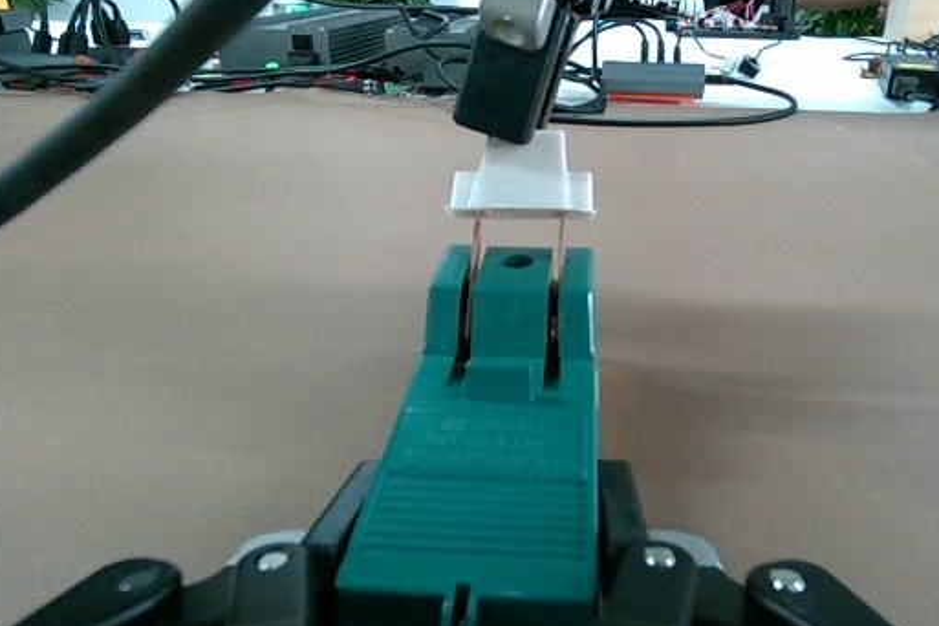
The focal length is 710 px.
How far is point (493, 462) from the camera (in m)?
0.140
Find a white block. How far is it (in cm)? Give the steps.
Pixel: (522, 178)
Edges: (452, 214), (592, 190)
Apparent size = sqrt((592 - 452)^2 + (214 - 190)^2) = 142 px
Real size ≈ 3.8 cm
Depth = focal length * real size / apparent size = 710 * 3.8 / 142 = 19.0 cm
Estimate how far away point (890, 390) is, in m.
0.219
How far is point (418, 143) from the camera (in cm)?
48.3
